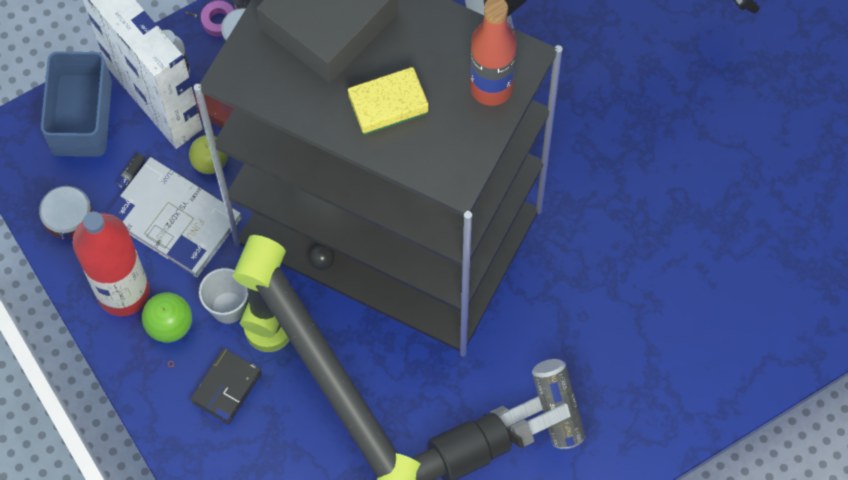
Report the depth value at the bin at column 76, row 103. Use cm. 346 centimeters
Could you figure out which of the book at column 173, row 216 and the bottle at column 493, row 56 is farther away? The book
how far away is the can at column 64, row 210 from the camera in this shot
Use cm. 335 centimeters
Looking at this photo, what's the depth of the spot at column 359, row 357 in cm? 329 centimeters
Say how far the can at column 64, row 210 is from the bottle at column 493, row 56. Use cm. 100 centimeters
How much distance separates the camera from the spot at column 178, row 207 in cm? 337 centimeters
